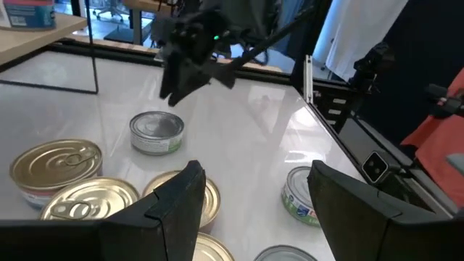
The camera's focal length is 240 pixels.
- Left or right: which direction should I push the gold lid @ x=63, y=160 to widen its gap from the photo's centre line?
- Left
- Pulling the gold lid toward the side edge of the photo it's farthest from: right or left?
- Right
